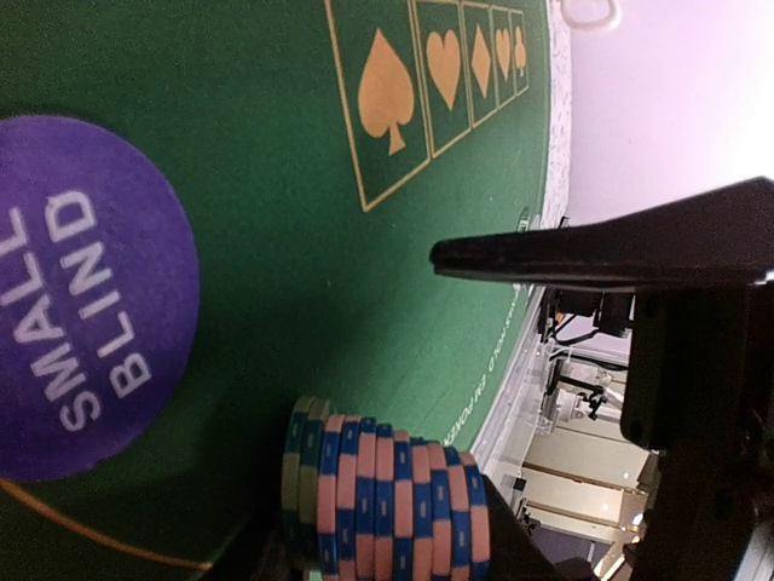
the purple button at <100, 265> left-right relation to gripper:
left
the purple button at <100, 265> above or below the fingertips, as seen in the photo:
above
